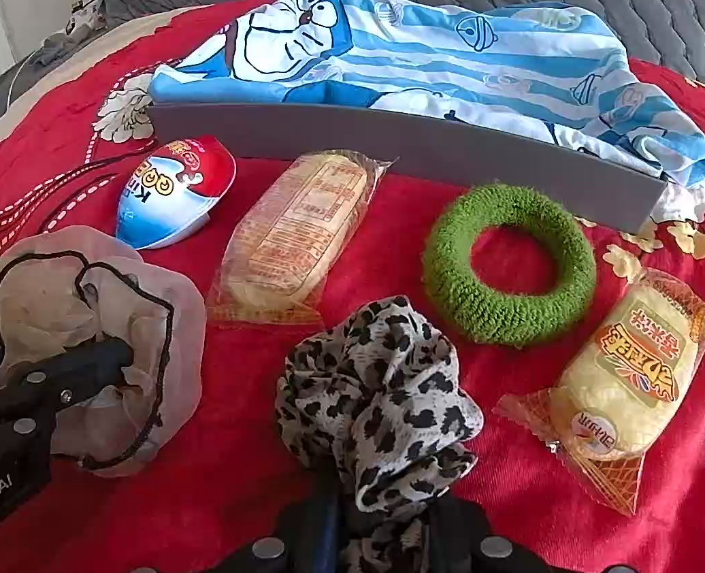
Measured from the camera, the closer of point x=110, y=463 and point x=431, y=117 is point x=110, y=463.
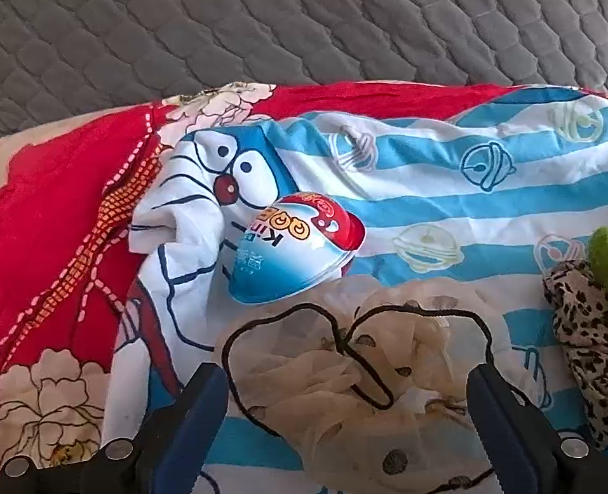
Measured from the camera, the closer of point x=569, y=196 and point x=524, y=343 is point x=524, y=343.
